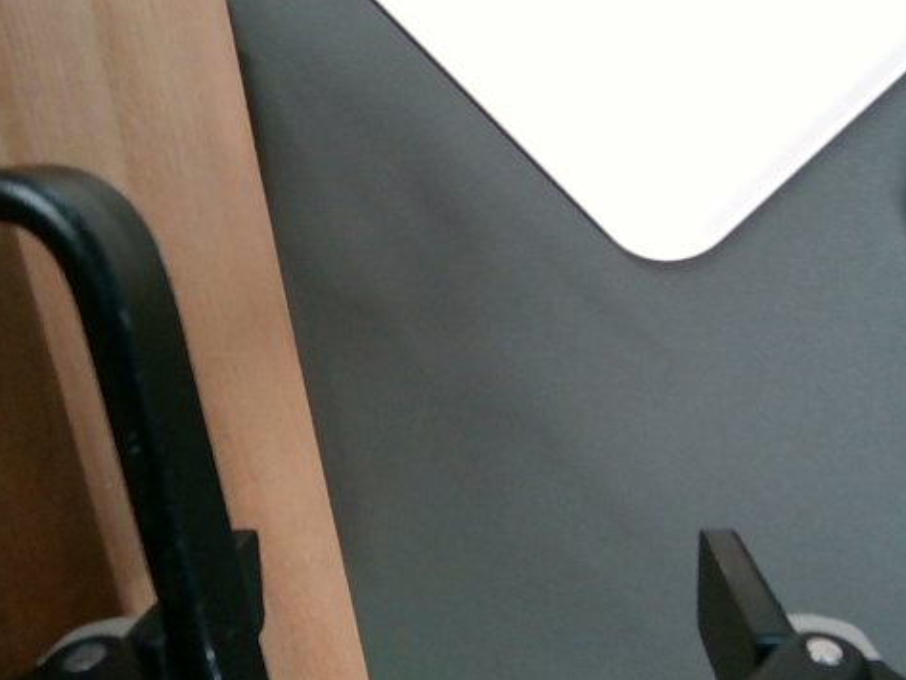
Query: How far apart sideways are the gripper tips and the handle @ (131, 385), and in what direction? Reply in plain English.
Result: Centering the tool tip on the handle @ (131, 385) calls for a sideways translation of 1.7 in to the left.
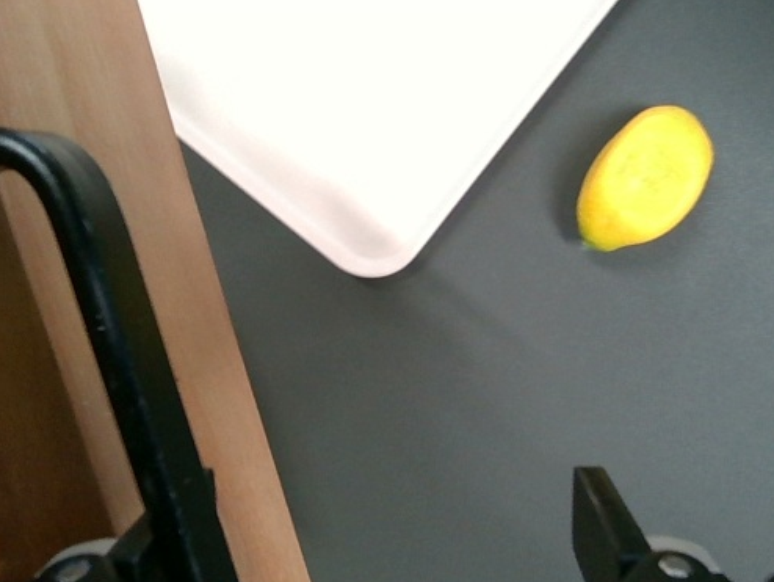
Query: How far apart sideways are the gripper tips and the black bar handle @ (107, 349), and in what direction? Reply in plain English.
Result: Centering the tool tip on the black bar handle @ (107, 349) calls for a sideways translation of 1.8 in to the left.
